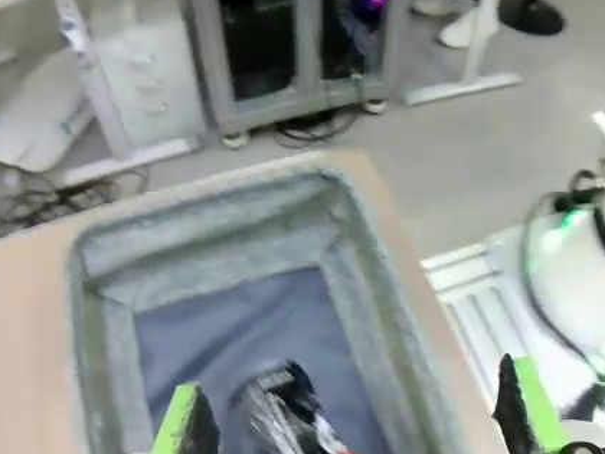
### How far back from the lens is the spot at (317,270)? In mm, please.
429

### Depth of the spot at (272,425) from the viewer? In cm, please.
31.2

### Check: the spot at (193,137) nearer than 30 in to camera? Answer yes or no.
no

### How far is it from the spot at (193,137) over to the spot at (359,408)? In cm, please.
142.9

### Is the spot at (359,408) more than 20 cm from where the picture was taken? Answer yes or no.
yes

